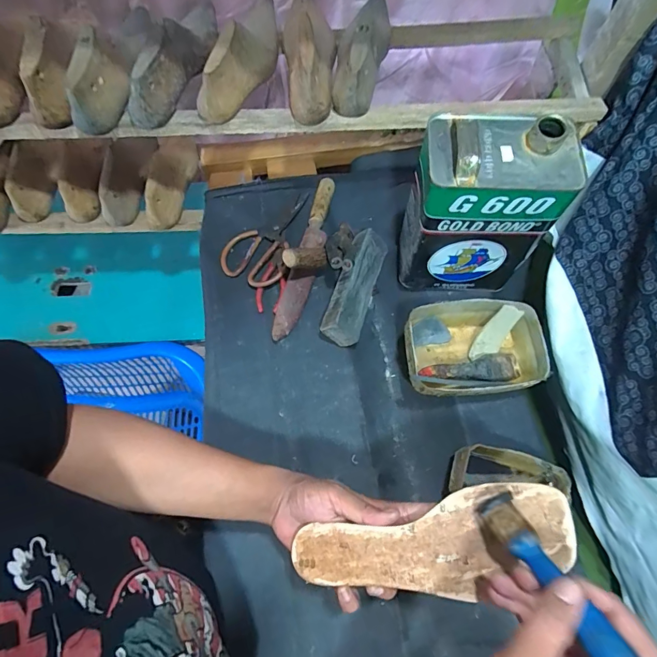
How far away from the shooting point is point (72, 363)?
87.6cm

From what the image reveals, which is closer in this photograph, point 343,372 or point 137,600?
point 137,600

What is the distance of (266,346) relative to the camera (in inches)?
24.36

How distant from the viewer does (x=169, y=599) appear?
32.0 centimetres

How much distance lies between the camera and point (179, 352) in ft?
2.92

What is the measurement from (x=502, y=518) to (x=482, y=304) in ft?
1.08

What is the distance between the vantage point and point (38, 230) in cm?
73.1

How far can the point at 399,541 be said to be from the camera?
1.190 feet

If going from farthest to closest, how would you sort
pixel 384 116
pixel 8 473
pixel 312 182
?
pixel 312 182
pixel 384 116
pixel 8 473

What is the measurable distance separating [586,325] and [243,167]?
0.66 meters

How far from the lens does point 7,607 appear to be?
0.629 ft

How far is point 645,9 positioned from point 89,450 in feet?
2.63

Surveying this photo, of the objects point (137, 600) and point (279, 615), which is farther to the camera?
point (279, 615)

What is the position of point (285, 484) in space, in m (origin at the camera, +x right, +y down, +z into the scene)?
(-0.044, 0.160, 0.417)

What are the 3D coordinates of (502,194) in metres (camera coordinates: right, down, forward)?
(0.188, -0.145, 0.440)

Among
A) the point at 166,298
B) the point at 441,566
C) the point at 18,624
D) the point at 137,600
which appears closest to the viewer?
the point at 18,624

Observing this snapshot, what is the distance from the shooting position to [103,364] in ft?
3.05

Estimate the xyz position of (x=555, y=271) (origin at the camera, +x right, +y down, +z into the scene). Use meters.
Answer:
(0.394, -0.098, 0.705)

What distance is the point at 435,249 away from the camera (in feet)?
1.79

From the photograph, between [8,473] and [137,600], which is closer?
[8,473]

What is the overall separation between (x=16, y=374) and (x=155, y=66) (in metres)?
0.41

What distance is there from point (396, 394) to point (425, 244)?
0.771 ft

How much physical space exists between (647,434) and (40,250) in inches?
49.23
